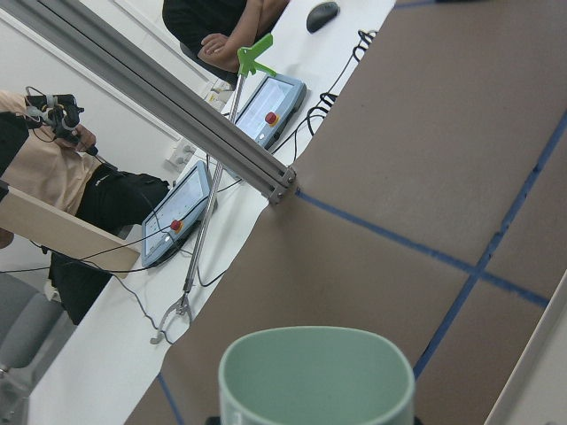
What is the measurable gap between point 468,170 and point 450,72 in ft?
0.618

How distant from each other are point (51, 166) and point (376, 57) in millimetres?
1284

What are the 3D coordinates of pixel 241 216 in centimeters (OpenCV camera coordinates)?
(-10.4, 0.4, 100.4)

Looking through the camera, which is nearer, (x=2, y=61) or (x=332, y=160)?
(x=332, y=160)

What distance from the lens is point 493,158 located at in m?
0.493

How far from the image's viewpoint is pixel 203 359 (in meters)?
0.678

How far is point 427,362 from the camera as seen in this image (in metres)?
0.430

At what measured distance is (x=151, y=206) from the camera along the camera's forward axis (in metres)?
1.402

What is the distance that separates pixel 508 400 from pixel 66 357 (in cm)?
133.1

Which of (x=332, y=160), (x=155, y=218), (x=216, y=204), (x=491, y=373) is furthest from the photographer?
(x=155, y=218)

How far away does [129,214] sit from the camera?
1.462 meters

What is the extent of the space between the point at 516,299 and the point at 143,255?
1041 mm

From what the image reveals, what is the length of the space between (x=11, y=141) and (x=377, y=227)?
39.38 inches

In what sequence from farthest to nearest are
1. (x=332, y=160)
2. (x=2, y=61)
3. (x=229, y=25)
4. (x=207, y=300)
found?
1. (x=2, y=61)
2. (x=229, y=25)
3. (x=207, y=300)
4. (x=332, y=160)

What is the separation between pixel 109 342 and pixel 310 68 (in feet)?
3.071

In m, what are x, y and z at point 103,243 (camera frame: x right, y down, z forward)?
(-0.554, 0.089, 1.263)

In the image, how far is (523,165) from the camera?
0.464 metres

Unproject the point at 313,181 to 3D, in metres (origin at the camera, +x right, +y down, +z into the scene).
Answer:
(0.050, -0.058, 0.708)

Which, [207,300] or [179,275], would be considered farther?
[179,275]

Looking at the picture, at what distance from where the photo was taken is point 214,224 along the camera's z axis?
107.2cm

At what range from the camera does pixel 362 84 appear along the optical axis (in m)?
0.744

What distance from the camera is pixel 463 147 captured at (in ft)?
1.742

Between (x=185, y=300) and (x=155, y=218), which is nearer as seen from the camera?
(x=185, y=300)
